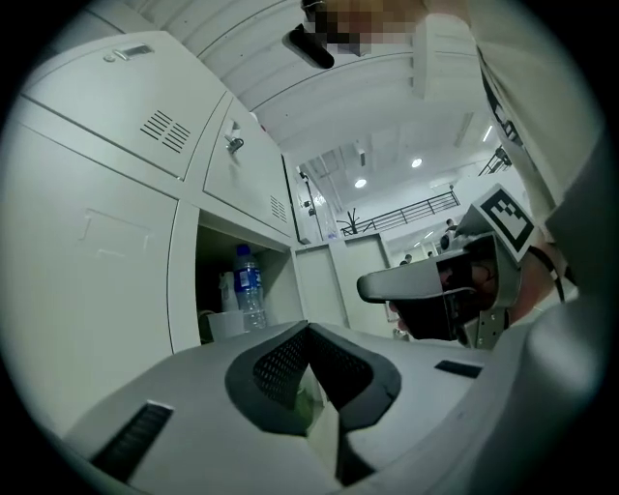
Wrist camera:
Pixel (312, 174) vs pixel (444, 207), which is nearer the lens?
pixel (312, 174)

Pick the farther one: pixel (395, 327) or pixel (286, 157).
pixel (286, 157)

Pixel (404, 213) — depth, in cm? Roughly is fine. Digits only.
526

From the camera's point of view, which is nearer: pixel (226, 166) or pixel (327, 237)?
pixel (226, 166)

